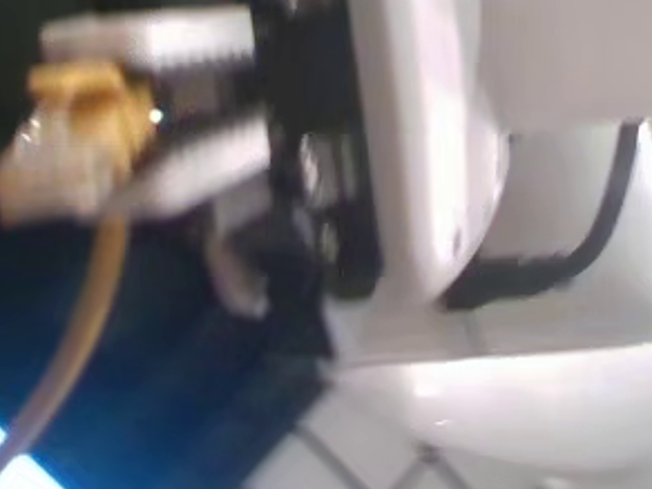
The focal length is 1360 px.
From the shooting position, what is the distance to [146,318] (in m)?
2.78

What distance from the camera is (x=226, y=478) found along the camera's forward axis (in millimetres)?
2448

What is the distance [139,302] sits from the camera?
2.82 m

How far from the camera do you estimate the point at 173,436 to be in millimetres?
2534
